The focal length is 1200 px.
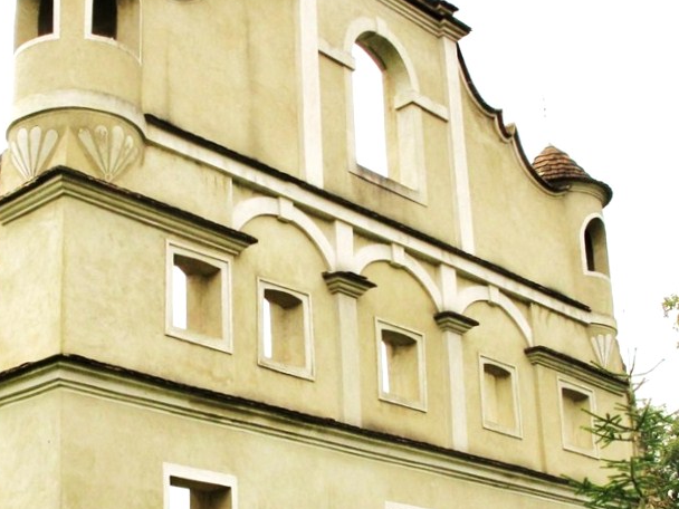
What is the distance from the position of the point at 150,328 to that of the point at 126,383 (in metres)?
0.81

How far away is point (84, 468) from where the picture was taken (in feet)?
36.0

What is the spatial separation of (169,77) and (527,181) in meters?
7.93

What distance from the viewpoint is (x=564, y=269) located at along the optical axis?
792 inches

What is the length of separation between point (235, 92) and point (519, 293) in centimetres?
615

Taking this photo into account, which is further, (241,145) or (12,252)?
(241,145)

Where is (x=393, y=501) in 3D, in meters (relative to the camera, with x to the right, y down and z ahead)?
(0.66, 3.01, 14.62)

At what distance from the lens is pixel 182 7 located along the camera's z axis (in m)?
14.4

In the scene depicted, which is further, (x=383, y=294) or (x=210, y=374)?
(x=383, y=294)

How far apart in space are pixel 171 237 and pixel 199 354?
1.31m

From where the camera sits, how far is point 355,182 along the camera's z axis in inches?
637

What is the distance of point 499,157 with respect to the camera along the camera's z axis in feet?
63.9

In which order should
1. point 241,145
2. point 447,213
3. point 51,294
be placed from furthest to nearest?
point 447,213 → point 241,145 → point 51,294

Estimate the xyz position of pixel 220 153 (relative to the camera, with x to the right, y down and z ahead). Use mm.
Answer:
(-1382, -1163, 14028)

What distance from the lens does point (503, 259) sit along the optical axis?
1871cm

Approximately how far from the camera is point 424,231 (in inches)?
673

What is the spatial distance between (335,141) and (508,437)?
494cm

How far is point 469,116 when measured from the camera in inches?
753

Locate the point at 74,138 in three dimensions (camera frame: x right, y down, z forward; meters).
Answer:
(-2.72, -1.19, 12.30)

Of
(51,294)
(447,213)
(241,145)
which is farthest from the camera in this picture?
(447,213)

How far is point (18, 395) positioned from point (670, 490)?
6.43 metres

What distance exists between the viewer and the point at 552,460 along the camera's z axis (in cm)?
1808

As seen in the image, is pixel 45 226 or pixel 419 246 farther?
pixel 419 246
